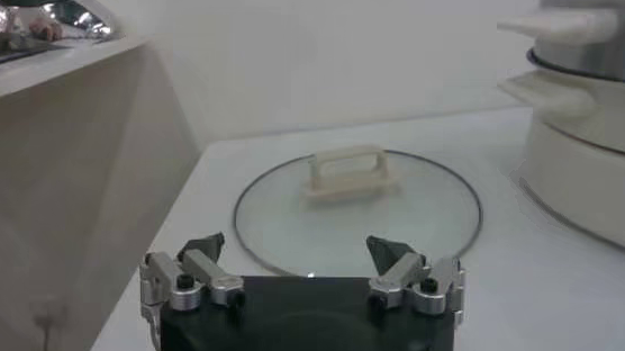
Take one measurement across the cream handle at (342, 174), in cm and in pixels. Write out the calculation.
Physical size ≈ 9.2 cm
Endpoints: (309, 180), (388, 166)
Size in the image = √((388 - 309)² + (180 - 166)²) = 80 px
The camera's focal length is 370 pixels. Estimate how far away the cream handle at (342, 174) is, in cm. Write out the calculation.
Distance = focal length × physical size / size in the image = 370 × 9.2 / 80 = 42.5 cm
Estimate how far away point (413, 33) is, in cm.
60.2
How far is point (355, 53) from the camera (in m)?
0.620
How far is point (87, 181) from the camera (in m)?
0.737
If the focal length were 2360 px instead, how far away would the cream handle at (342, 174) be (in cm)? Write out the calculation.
Distance = focal length × physical size / size in the image = 2360 × 9.2 / 80 = 271.4 cm
